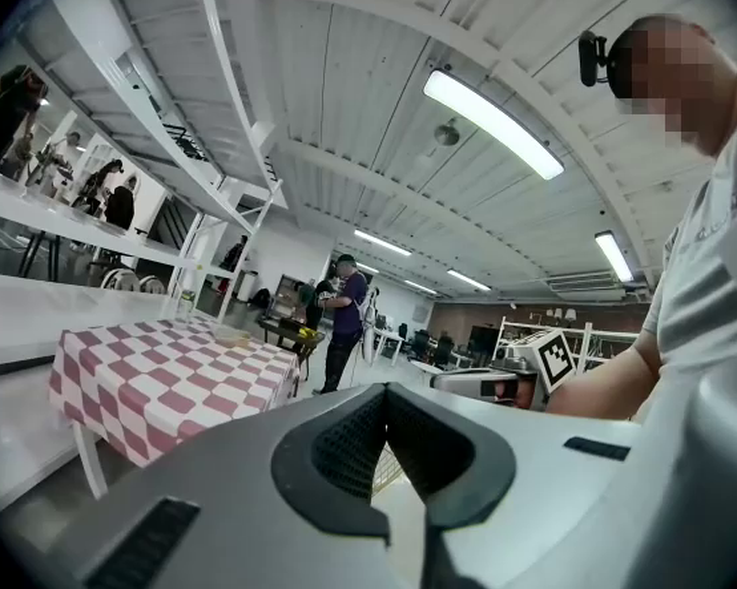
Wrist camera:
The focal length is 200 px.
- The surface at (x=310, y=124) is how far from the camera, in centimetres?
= 193.3
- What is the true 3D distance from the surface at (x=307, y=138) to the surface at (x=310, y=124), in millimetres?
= 283
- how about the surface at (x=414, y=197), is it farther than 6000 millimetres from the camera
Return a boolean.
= false
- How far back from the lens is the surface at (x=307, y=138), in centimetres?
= 219.8
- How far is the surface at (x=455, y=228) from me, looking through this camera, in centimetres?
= 271.3
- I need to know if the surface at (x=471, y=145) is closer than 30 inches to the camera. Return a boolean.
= false
